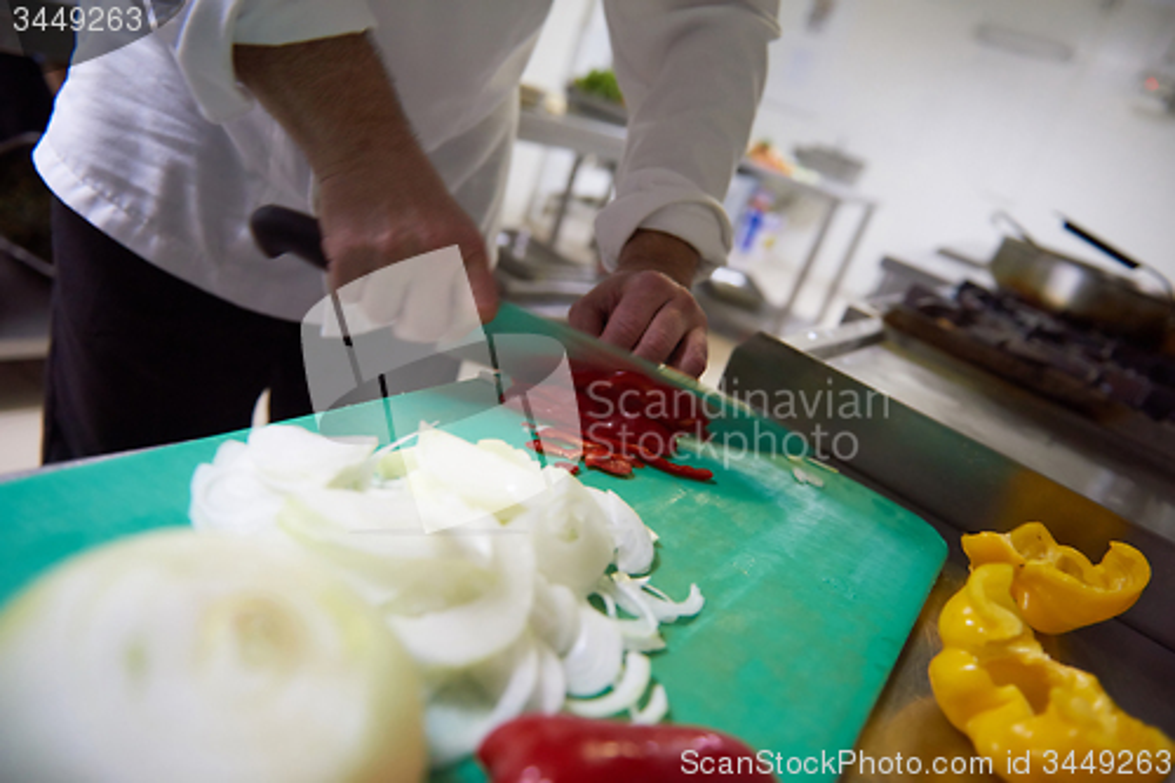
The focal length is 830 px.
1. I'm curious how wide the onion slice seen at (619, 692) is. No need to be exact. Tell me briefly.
It measures about 1 cm.
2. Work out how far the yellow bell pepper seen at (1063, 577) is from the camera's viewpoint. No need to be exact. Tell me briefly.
39 cm, roughly.
